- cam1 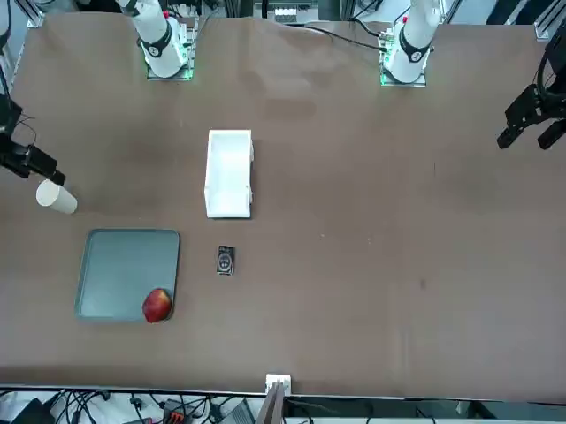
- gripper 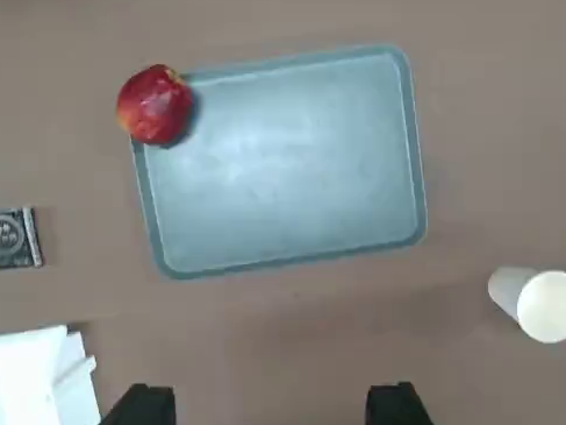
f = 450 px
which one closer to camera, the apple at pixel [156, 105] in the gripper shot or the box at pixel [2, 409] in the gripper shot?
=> The apple
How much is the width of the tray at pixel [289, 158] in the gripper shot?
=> 25.2 centimeters
